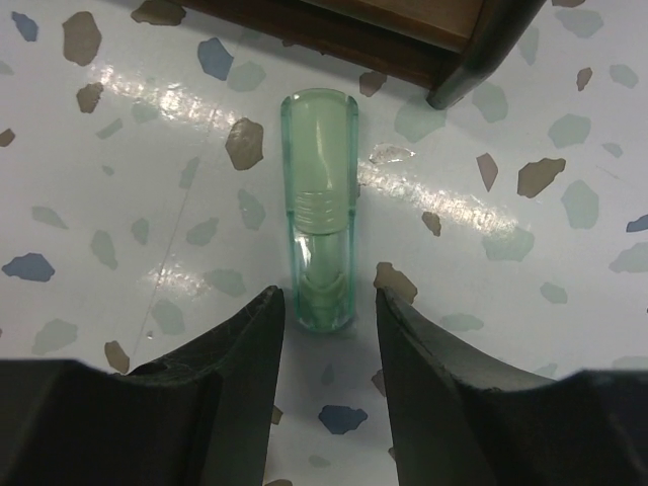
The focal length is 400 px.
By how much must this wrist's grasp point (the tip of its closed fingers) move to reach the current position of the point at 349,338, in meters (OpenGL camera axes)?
(0.008, -0.017, -0.006)

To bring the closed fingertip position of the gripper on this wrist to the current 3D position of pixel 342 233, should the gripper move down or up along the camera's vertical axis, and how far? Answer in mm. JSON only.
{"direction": "up", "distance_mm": 24}

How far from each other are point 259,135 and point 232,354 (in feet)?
0.299

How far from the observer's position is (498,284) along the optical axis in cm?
15.3

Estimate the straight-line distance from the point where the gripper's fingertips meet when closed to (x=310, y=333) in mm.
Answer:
17

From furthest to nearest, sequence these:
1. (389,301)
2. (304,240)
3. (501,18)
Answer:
(304,240) → (389,301) → (501,18)

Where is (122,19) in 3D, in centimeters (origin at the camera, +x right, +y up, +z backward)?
(-7.7, 8.4, -14.4)

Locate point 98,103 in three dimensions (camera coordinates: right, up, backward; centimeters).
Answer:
(-8.7, 5.4, -14.7)

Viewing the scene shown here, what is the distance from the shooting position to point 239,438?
0.265 ft

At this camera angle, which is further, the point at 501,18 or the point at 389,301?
the point at 389,301

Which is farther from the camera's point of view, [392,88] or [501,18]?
[392,88]

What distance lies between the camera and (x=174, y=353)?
0.283 feet

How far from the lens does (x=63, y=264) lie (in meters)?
0.152

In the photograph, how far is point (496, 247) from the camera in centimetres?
15.2

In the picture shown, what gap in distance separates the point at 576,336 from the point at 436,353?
10.2cm

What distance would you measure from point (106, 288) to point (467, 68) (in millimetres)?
147

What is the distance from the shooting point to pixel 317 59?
146 millimetres

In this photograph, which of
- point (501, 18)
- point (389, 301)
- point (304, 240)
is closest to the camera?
point (501, 18)

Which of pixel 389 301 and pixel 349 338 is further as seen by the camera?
pixel 349 338

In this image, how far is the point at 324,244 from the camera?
5.71 inches

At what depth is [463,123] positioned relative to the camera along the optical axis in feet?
0.484

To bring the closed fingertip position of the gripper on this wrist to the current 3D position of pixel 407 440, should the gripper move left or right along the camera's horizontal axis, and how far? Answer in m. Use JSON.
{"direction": "right", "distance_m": 0.019}

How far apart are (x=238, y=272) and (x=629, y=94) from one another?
0.528ft

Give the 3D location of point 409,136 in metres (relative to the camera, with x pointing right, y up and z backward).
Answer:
(0.029, 0.042, -0.148)

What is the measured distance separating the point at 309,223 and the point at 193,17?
8.6cm

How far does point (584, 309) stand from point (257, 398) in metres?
0.130

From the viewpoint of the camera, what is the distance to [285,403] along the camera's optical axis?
15.7cm
